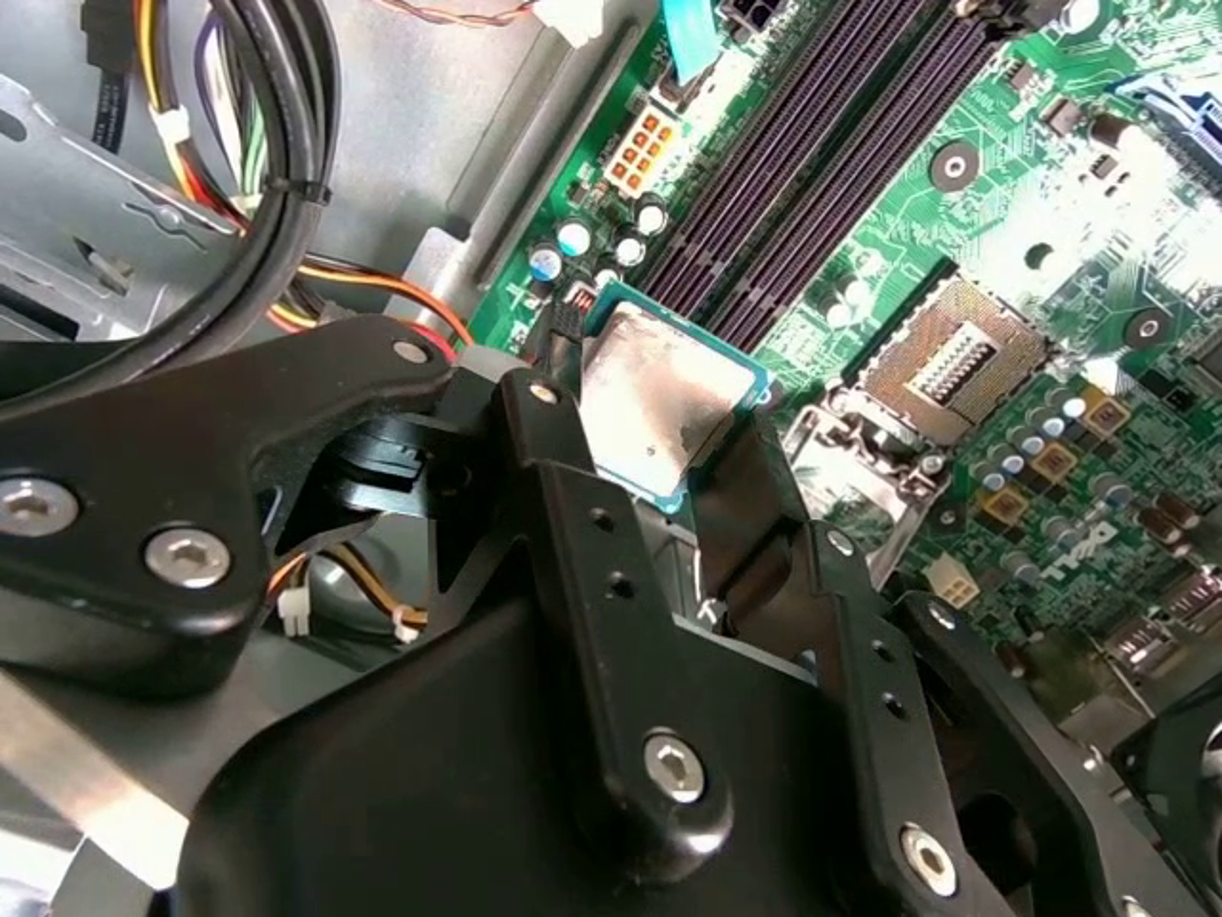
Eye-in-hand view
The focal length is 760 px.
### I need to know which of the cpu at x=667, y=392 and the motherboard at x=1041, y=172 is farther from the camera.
motherboard

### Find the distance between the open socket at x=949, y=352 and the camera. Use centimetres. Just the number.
20.7

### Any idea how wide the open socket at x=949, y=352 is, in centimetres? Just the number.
4.0

